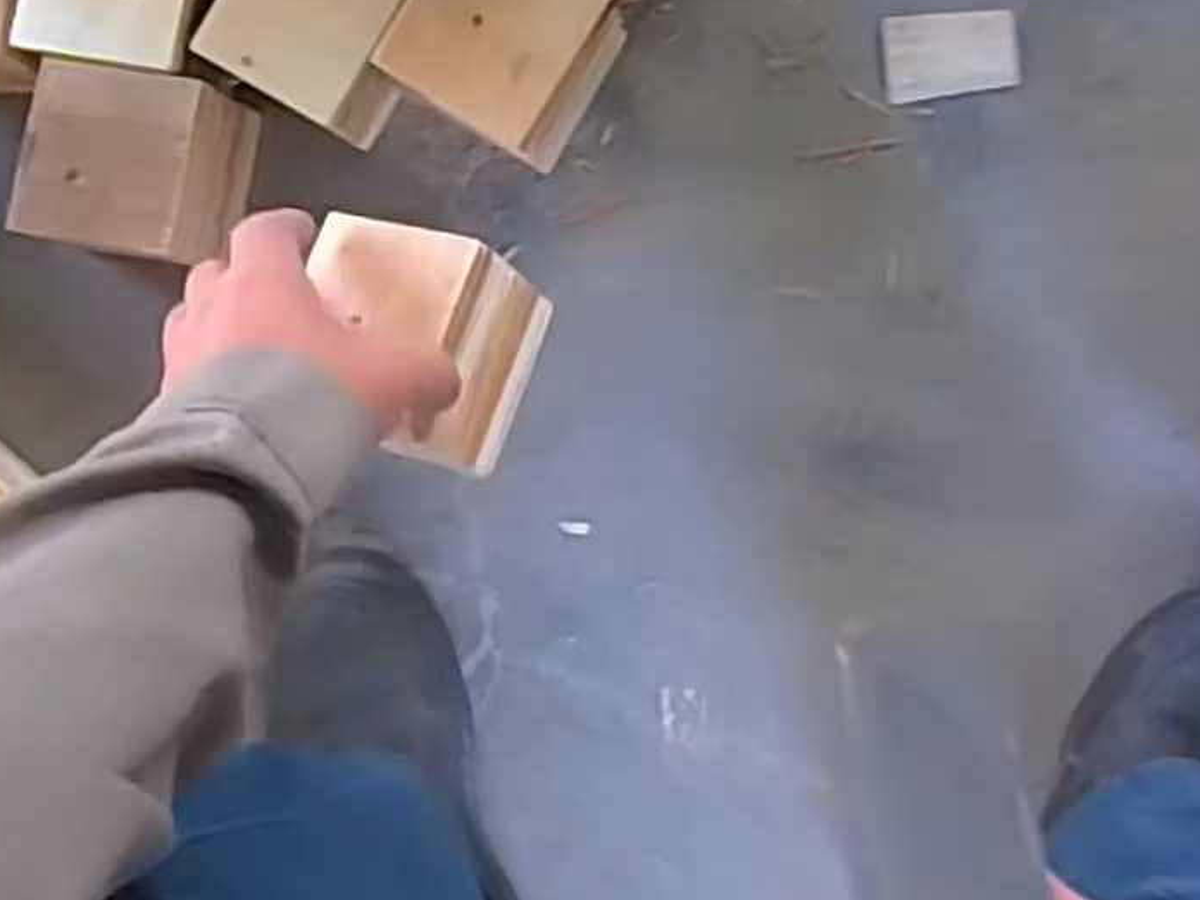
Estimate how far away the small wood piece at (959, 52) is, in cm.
70.0
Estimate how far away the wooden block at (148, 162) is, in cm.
68.6
